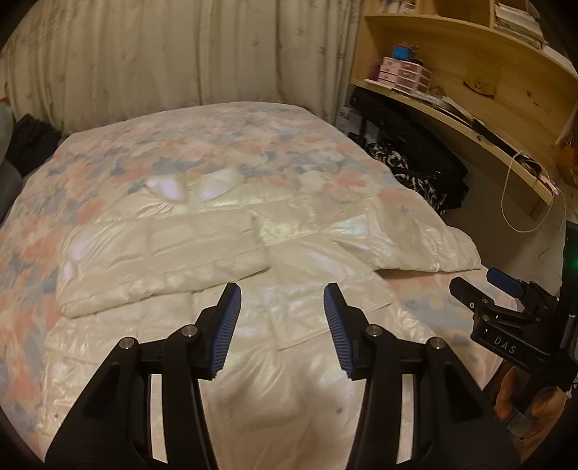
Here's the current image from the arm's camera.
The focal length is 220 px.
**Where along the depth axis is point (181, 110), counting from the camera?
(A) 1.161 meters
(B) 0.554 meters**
A

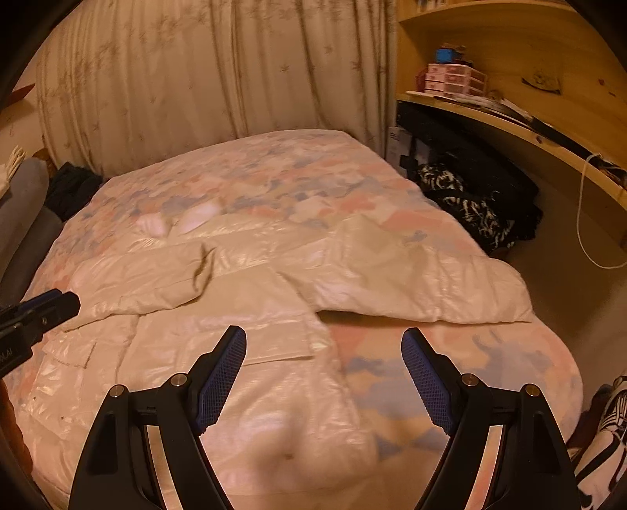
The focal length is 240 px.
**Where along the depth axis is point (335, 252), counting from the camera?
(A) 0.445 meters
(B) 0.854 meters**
A

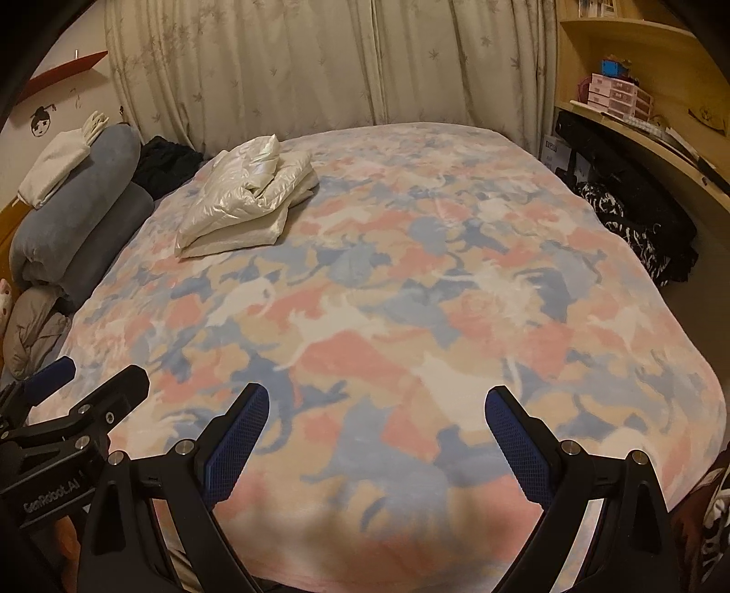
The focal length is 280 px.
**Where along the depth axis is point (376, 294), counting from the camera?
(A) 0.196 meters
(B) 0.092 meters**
A

